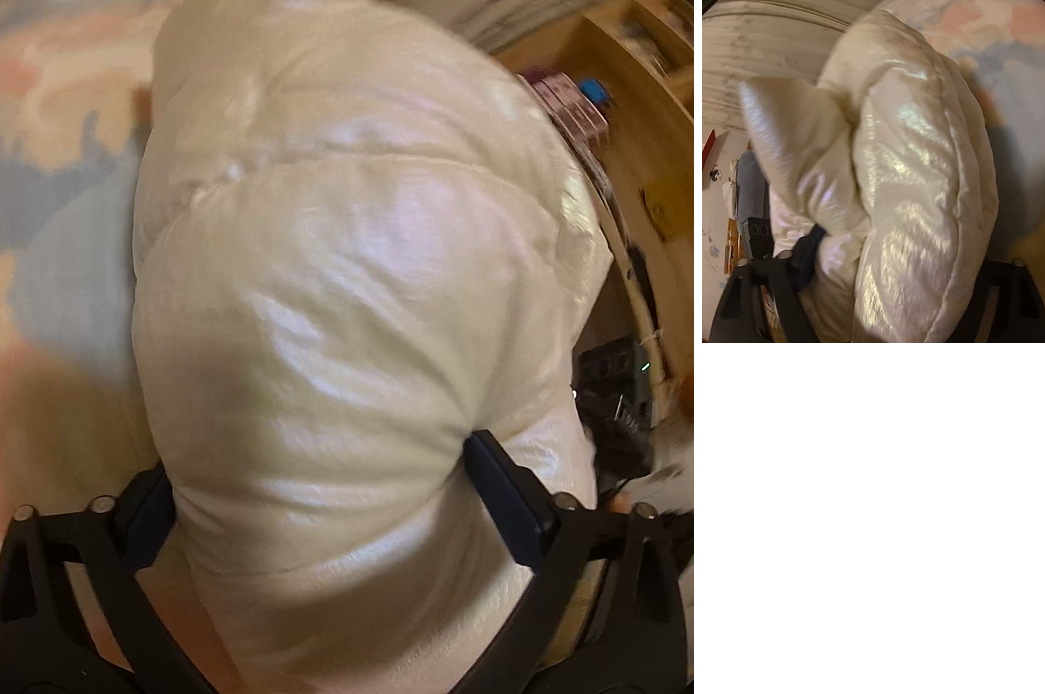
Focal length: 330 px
Tell me the distance from the camera to the point at (466, 258).
=> 0.082 meters.
What is the distance between the camera and the cream puffer jacket at pixel (343, 298)?
=> 0.070 meters.
I'm wondering how far the cream puffer jacket at pixel (343, 298) is from the point at (321, 545).
=> 0.062 meters.
Along the viewing direction, how far away is the point at (504, 485)?
=> 0.076 meters.
What depth does the camera see the point at (418, 571) at?
=> 0.082 meters.
